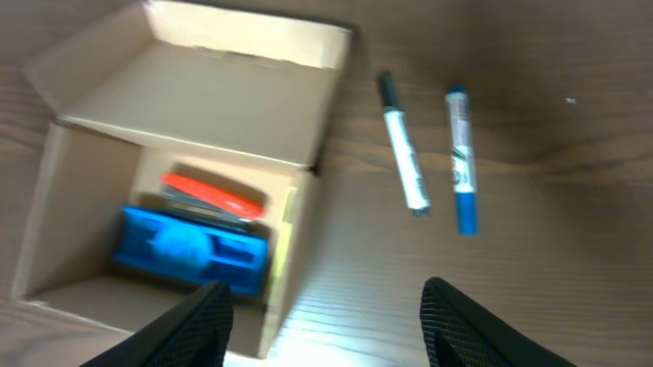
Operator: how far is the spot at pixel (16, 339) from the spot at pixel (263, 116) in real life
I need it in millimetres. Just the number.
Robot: 354
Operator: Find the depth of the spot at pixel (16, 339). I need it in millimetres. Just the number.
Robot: 339
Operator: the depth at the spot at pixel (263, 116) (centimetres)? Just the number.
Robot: 25.7
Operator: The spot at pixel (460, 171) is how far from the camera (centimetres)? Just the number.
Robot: 30.3
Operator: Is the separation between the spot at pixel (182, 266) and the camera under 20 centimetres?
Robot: no
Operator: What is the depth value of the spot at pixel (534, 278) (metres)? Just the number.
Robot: 0.305
